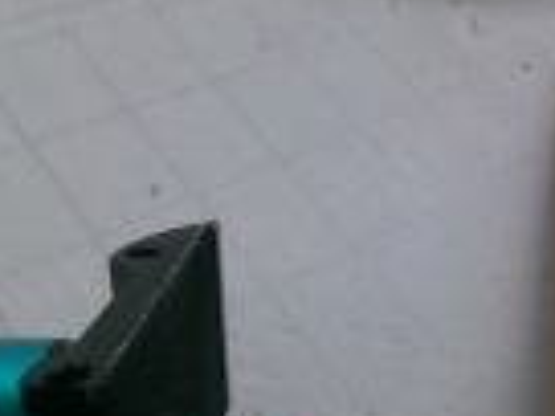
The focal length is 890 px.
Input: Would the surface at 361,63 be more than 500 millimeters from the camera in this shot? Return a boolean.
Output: False
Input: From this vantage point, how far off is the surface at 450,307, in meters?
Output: 0.161 meters
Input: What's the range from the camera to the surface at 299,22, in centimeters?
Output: 20.4 centimeters
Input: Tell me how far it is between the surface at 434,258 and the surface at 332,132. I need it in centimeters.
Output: 3.5 centimeters
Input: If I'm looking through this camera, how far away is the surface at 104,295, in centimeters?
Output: 15.0 centimeters
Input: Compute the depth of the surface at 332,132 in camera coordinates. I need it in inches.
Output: 7.2 inches
